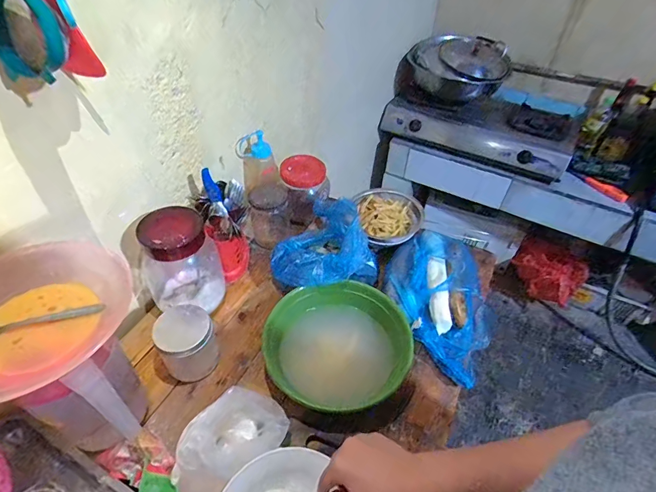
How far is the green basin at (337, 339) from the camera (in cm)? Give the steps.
Opposite edges: (261, 347), (414, 347)
Physical size ~ 26.1 cm
Size in pixels = 414 - 261 = 153 px
Focal length ~ 380 px
Distance = focal length * physical size / size in pixels = 380 * 26.1 / 153 = 64.8 cm
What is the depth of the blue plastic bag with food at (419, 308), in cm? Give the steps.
Opposite edges: (392, 255), (475, 383)
Physical size ~ 30.2 cm
Size in pixels = sqrt((475 - 392)**2 + (383 - 255)**2) = 153 px
Distance = focal length * physical size / size in pixels = 380 * 30.2 / 153 = 75.0 cm
